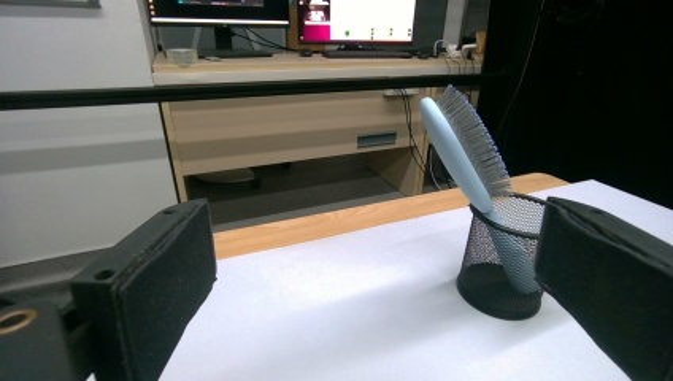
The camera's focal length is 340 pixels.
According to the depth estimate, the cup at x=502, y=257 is 307 millimeters from the camera.
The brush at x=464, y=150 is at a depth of 280 millimeters.
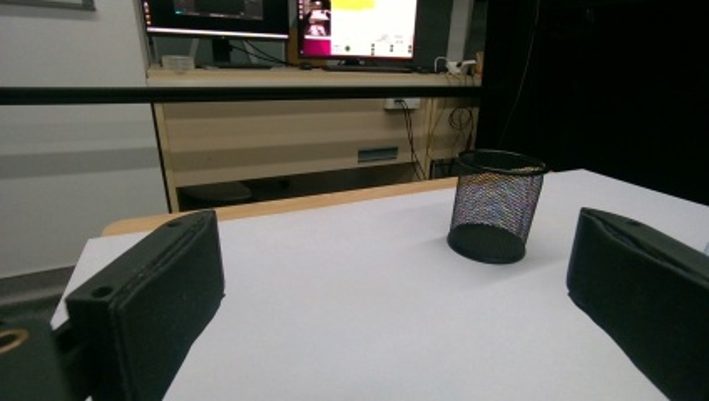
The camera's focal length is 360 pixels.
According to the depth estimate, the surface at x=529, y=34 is 1387 millimeters from the camera.
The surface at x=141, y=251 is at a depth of 69 millimeters.
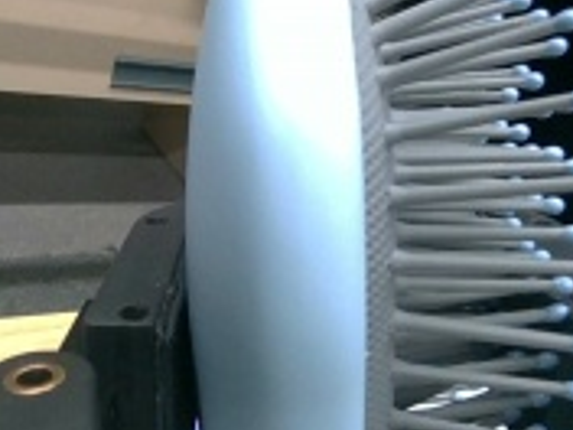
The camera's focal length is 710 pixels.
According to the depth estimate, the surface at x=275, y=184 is 70 millimeters from the camera.
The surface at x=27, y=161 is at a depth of 1700 millimeters.
